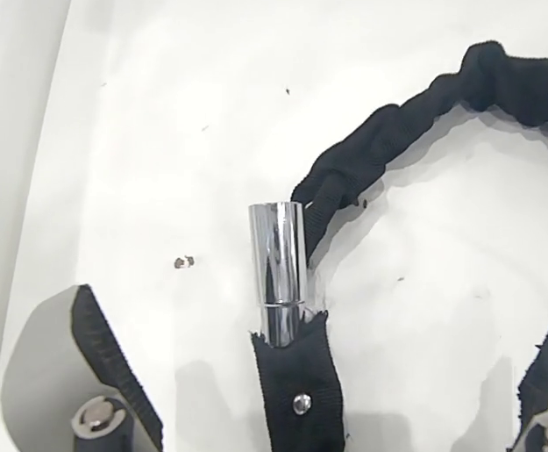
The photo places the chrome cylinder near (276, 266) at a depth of 144 mm.
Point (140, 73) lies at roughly 268 mm from the camera.
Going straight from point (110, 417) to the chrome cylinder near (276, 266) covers 74 mm.
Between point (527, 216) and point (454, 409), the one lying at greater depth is point (527, 216).
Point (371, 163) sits 177 mm from the camera.
